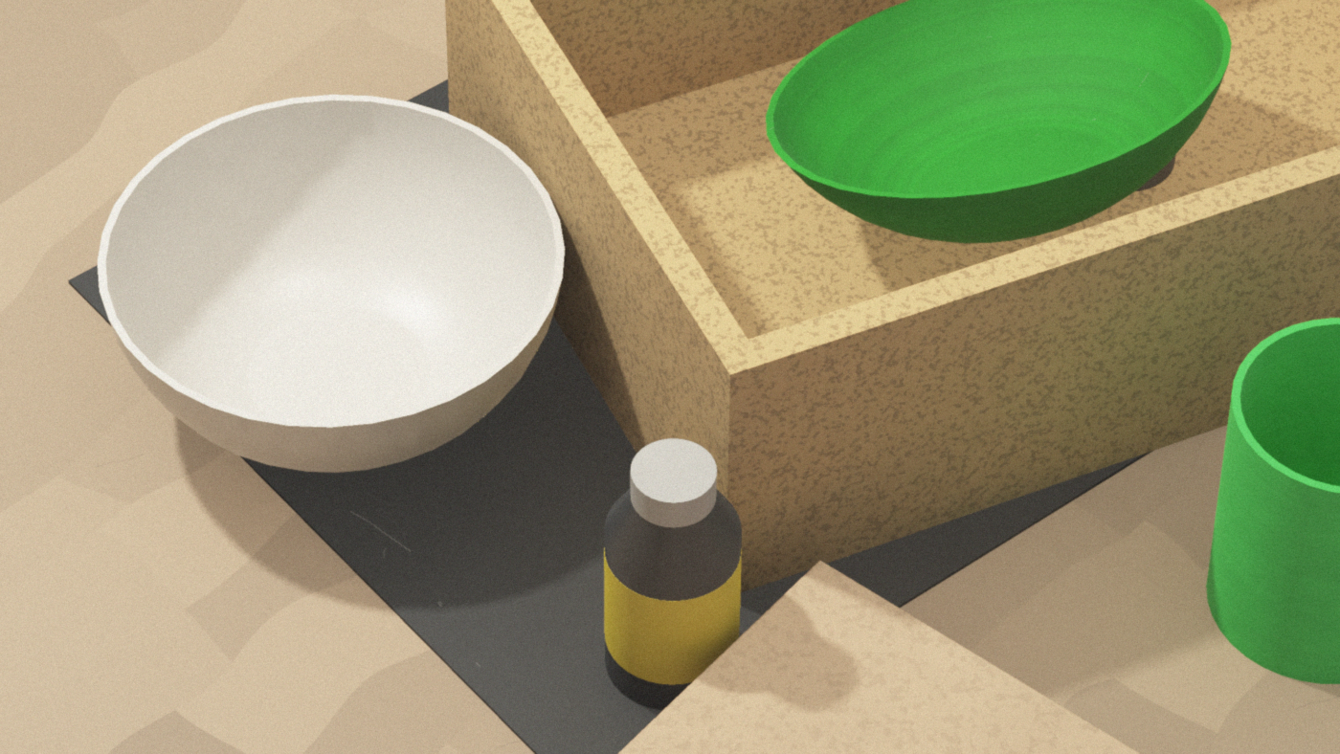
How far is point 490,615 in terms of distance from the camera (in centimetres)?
177.2

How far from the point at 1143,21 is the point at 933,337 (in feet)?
0.779

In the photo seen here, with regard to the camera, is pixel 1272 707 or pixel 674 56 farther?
pixel 674 56

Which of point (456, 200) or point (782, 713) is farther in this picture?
point (456, 200)

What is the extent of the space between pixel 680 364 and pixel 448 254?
0.162m

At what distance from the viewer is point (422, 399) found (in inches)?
72.42

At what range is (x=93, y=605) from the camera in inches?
69.92

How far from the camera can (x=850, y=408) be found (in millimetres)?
1732

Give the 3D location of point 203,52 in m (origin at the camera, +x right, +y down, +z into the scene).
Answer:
(-0.191, -0.133, 1.979)

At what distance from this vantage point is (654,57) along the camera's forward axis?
1.935m

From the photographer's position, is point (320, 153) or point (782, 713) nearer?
point (782, 713)

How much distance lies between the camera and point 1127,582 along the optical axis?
1.787m

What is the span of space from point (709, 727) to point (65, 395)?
311mm

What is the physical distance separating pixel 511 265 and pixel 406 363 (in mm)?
55

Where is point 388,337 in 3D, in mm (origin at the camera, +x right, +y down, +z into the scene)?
(-108, -15, 1862)

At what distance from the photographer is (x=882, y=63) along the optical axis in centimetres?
192.6

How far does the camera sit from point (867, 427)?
174.4 cm

